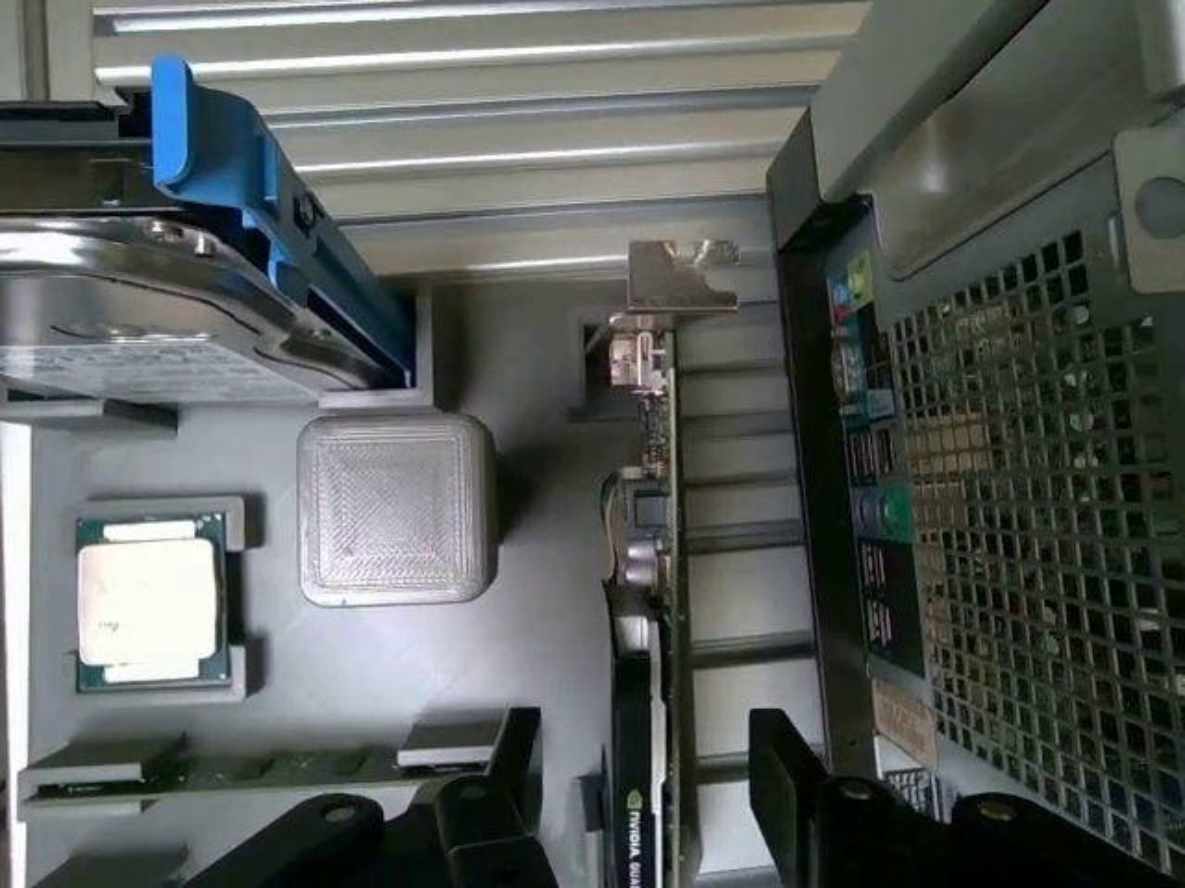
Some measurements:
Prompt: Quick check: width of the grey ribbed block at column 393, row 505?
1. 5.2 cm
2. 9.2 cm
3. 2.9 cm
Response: 3

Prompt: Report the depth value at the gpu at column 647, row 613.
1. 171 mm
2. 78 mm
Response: 1

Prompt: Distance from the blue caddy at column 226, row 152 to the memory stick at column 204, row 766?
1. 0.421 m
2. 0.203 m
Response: 2

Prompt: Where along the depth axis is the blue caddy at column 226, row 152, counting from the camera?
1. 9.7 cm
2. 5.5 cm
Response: 1

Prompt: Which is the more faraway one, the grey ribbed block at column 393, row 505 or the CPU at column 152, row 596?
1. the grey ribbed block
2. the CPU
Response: 2

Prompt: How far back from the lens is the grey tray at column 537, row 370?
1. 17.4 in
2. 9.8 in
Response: 2

